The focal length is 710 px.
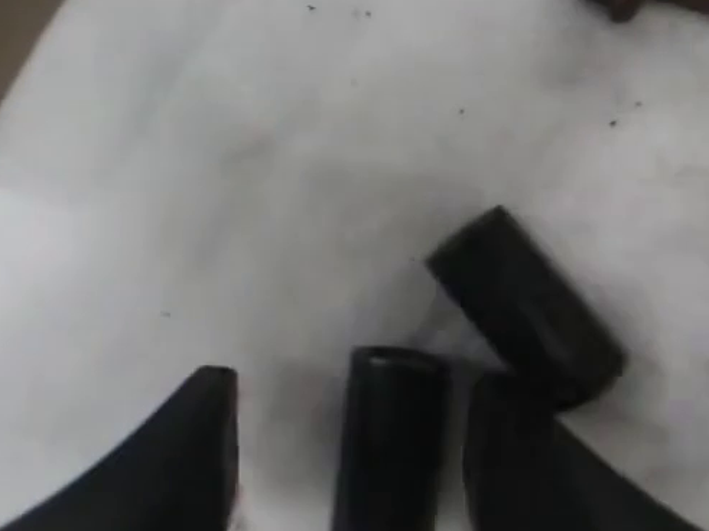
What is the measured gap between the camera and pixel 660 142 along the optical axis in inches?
5.14

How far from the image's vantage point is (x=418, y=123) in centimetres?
13.3

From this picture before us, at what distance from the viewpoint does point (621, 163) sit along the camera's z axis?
13.1 cm

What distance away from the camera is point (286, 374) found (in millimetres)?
134

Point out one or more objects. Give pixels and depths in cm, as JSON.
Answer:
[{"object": "loose sleeve", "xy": [386, 471], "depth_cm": 11.8}]

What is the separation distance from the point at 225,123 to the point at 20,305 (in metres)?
0.053

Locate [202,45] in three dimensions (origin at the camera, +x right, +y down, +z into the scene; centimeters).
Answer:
(-2.9, -4.3, 13.7)

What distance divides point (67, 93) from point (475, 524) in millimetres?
110

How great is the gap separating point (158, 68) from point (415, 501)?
0.092 m

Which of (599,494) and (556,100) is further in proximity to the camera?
(556,100)

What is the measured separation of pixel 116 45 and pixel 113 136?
0.018 metres

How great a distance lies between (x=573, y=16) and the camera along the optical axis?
0.132 meters

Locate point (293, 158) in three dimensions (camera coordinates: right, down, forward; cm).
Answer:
(-1.2, -2.1, 13.5)

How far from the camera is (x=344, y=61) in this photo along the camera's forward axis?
13.5 centimetres

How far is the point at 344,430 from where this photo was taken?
122 mm

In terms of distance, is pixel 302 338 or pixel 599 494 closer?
pixel 599 494

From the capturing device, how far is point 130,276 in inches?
5.37
